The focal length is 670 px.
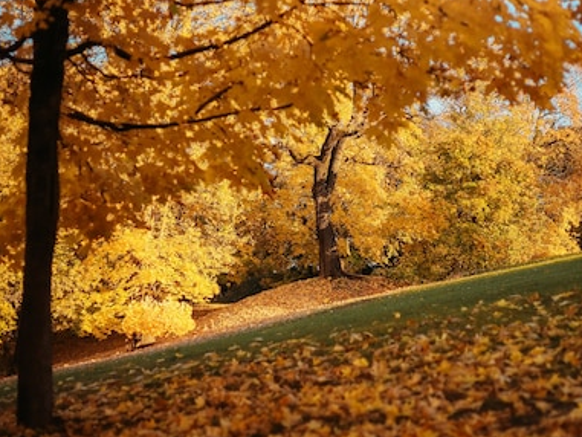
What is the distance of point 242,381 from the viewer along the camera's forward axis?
7.19m

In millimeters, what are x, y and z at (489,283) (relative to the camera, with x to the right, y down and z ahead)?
(3746, 1230, 12357)

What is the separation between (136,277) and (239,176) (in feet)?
50.4

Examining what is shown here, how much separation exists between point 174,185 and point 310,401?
2.71 meters

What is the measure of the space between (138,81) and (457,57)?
4638 millimetres

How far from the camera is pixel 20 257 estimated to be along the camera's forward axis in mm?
7956

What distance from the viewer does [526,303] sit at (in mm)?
8589

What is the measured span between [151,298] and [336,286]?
22.0ft

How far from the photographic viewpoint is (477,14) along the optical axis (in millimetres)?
4232

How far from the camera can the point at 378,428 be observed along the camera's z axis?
4764mm

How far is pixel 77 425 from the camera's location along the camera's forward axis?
641cm

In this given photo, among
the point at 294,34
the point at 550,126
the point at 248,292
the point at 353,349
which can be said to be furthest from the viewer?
the point at 248,292

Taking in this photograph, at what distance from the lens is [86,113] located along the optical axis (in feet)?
25.5

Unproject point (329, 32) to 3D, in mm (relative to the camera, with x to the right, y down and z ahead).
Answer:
(297, -1436, 5151)

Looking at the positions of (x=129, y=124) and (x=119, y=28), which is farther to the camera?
(x=119, y=28)

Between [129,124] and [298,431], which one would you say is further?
[129,124]

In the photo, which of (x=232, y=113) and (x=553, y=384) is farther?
(x=232, y=113)

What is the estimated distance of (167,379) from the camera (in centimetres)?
811

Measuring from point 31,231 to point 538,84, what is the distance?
15.1 feet

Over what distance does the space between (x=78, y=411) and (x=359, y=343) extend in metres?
3.15

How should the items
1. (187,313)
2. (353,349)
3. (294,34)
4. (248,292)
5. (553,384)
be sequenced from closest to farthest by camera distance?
1. (553,384)
2. (294,34)
3. (353,349)
4. (187,313)
5. (248,292)

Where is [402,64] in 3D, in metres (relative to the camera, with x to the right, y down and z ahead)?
(0.86, -1.19, 5.11)

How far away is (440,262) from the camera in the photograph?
23193 millimetres
